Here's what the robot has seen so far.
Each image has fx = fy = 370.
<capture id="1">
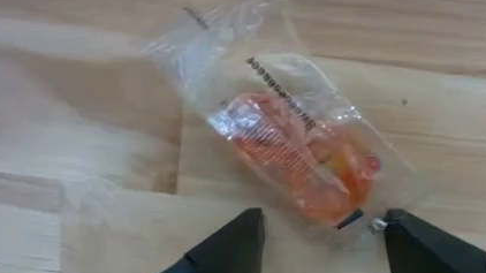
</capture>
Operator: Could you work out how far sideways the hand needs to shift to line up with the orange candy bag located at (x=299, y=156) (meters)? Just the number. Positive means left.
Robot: +0.008
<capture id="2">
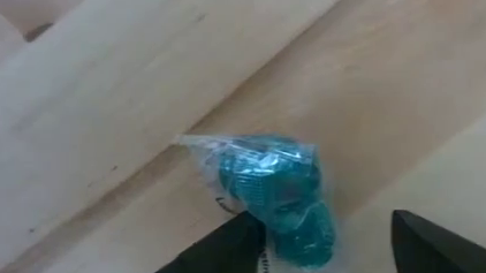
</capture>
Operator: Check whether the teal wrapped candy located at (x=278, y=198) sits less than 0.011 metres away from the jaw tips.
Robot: no
